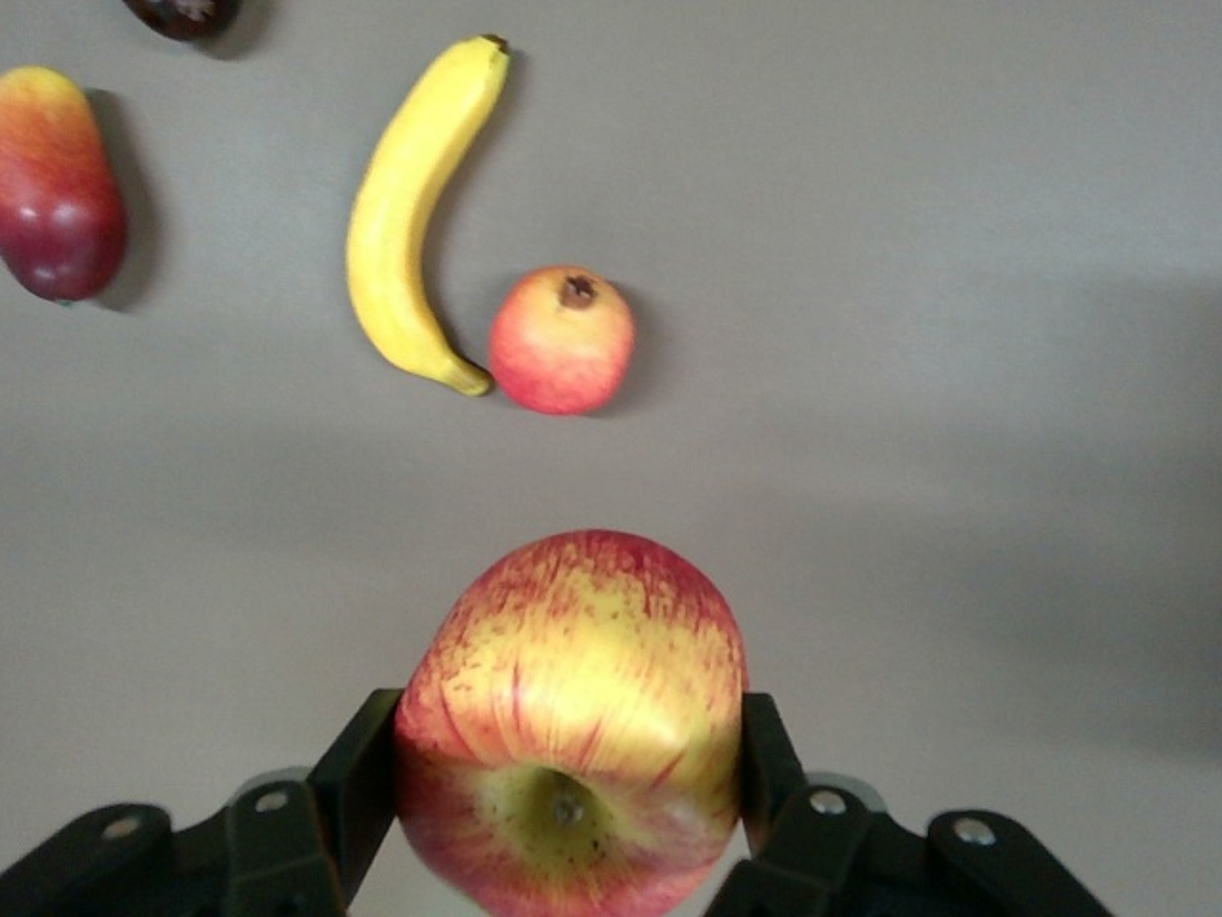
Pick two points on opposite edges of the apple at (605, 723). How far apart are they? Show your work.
Real size ≈ 6.4 cm
Endpoints: (396, 723), (739, 723)
Apparent size = 739 − 396 = 343 px
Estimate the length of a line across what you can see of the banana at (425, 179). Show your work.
Real size ≈ 16.2 cm
Endpoints: (415, 372), (432, 63)
Apparent size = √((432 − 415)² + (372 − 63)²) = 309 px
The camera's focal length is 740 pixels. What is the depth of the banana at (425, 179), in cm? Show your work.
Distance = focal length × real size ÷ apparent size = 740 × 16.2 ÷ 309 = 38.8 cm
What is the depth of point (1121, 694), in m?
0.461
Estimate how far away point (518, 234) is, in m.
0.427
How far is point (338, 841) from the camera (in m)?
0.118
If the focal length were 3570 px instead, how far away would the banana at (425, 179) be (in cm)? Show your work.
Distance = focal length × real size ÷ apparent size = 3570 × 16.2 ÷ 309 = 187.2 cm
